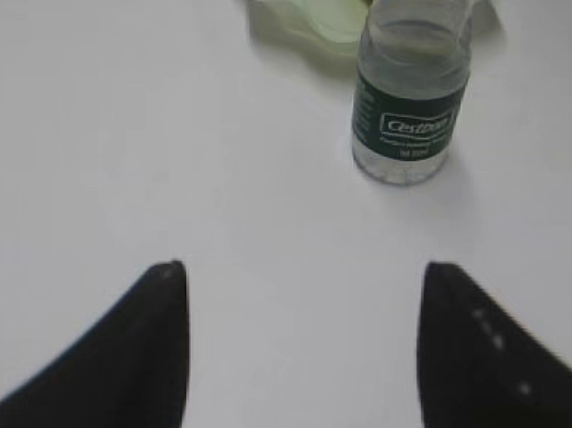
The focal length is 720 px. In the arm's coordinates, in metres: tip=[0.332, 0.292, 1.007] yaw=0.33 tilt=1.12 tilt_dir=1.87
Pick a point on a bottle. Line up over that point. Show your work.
Bottle: at (409, 90)
Going straight down, the gripper lands: below the image
Offset right in the image ≈ 0.072 m
Offset up in the image ≈ 0.217 m
Image right, in the arm's axes = (cos(yaw), sin(yaw)) = (cos(0.33), sin(0.33)) = (0.946, 0.324)
Image up, in the arm's axes = (-sin(yaw), cos(yaw)) = (-0.324, 0.946)
Move = offset right × image right + offset up × image up = 0.072 × (0.946, 0.324) + 0.217 × (-0.324, 0.946) = (-0.002, 0.229) m
New position = tip + move = (0.332, 0.292) + (-0.002, 0.229) = (0.330, 0.521) m
Length of the move = √((-0.002)² + 0.229²) = 0.229 m
Already lined up (within 0.02 m)? 0.229 ≥ 0.02, so no
